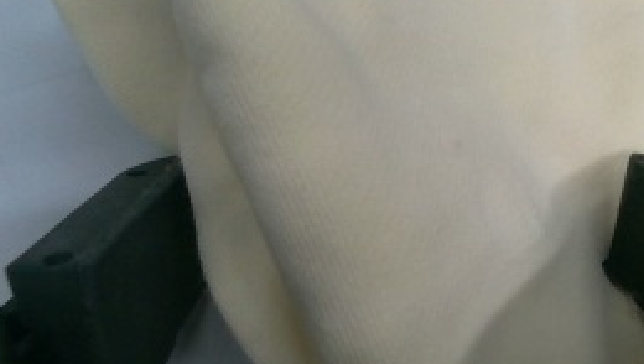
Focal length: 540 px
Measured in 3D, the distance from pixel (100, 107) to the fabric at (454, 224) is 66 mm.
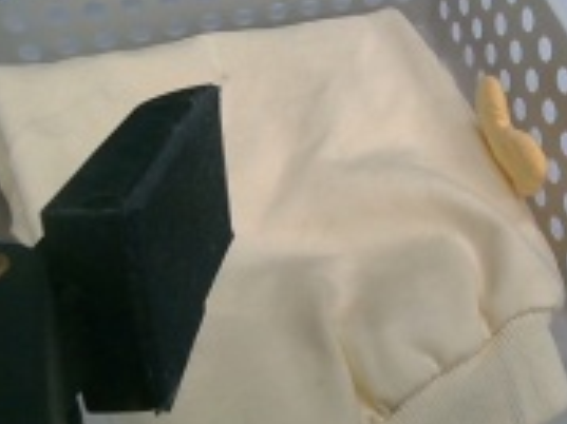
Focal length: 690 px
Measured in 3D, the distance from pixel (337, 264) to pixel (479, 368) is 55 mm.
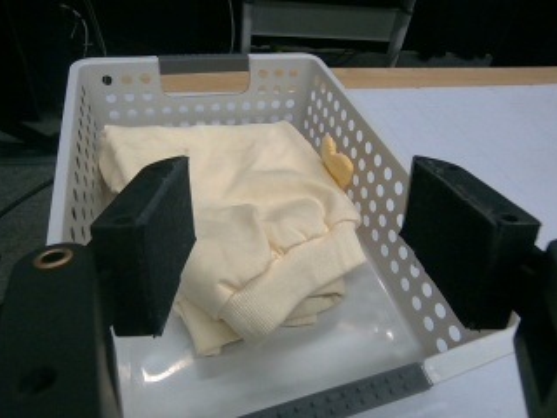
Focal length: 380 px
Measured in 3D, the distance from pixel (255, 403) to the basket at (364, 157) is 182 mm.
